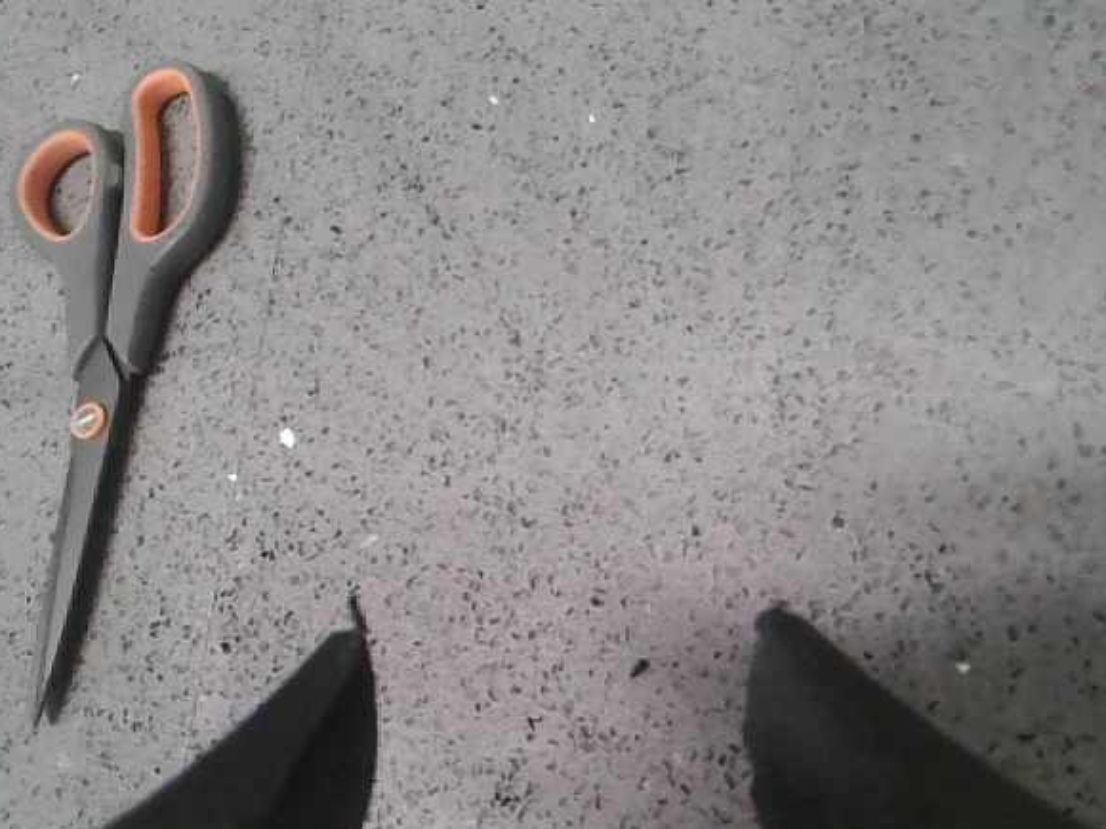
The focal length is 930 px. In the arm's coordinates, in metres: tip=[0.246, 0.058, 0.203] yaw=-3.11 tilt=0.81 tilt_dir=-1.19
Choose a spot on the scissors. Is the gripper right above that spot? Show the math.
Scissors: at (117, 324)
Spot straight below the gripper: (718, 740)
Gap right in the image: about -0.160 m
Gap up in the image: about 0.123 m
Image right, in the arm's axes = (cos(yaw), sin(yaw)) = (cos(-3.11), sin(-3.11)) = (-1.000, -0.032)
Image up, in the arm's axes = (-sin(yaw), cos(yaw)) = (0.032, -1.000)
Move = gap right * image right + gap up * image up = -0.160 * (-1.000, -0.032) + 0.123 * (0.032, -1.000) = (0.164, -0.118) m
Goal = tip + move = (0.246, 0.058) + (0.164, -0.118) = (0.410, -0.060) m
Distance to move = sqrt(0.164^2 + (-0.118)^2) = 0.202 m
Lined up (within 0.02 m)? 0.202 >= 0.02, so no
